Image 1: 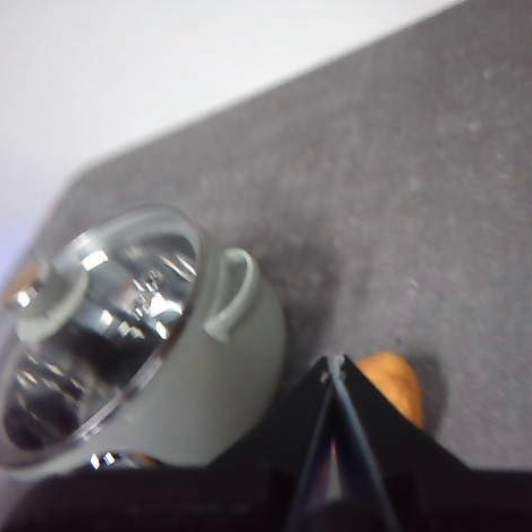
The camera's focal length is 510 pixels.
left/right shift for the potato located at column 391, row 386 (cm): right 3.9
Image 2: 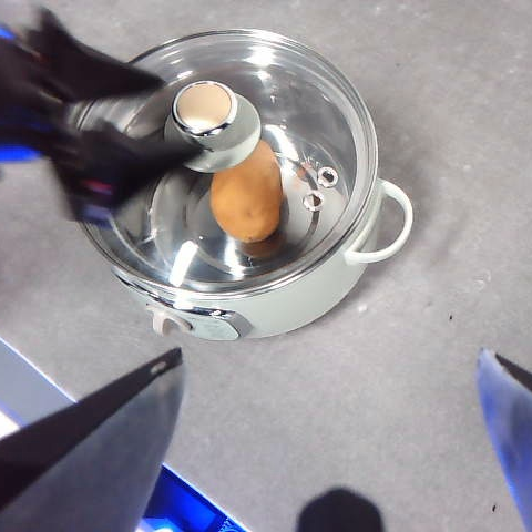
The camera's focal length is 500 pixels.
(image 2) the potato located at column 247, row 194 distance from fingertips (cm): 30.8
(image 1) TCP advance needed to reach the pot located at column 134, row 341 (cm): 32.4
